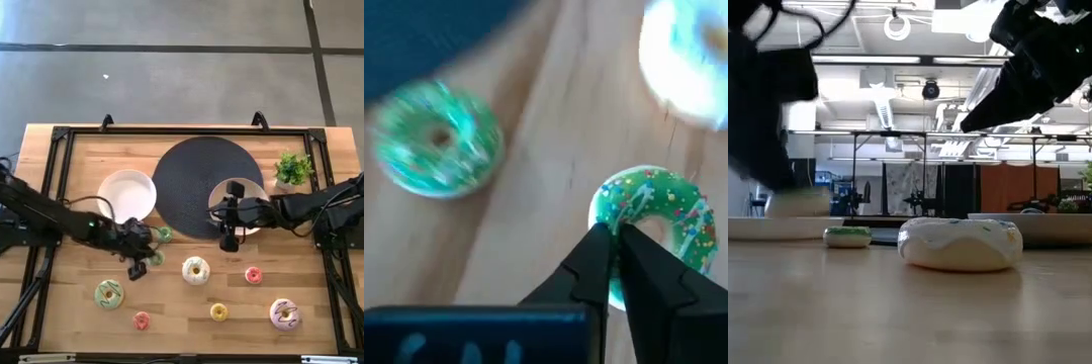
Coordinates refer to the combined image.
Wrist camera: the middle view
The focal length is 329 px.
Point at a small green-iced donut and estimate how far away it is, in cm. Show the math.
Pixel: (662, 215)
Endpoints: (601, 187), (715, 234)
Apparent size = √((715 − 601)² + (234 − 187)²) = 123 px
Real size ≈ 4.5 cm
Depth = focal length × real size ÷ apparent size = 329 × 4.5 ÷ 123 = 12.0 cm
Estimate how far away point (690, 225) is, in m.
0.11
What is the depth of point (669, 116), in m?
0.19
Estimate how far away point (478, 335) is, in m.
0.03
